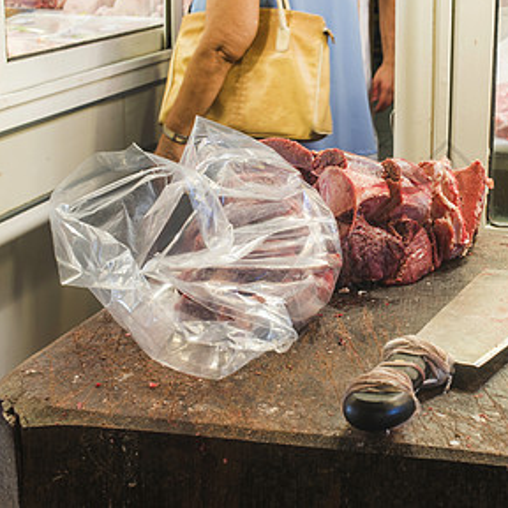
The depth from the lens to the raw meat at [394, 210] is 2.11 m.
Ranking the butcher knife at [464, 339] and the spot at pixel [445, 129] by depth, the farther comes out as the spot at pixel [445, 129].
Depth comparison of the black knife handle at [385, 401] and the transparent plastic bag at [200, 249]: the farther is the transparent plastic bag.
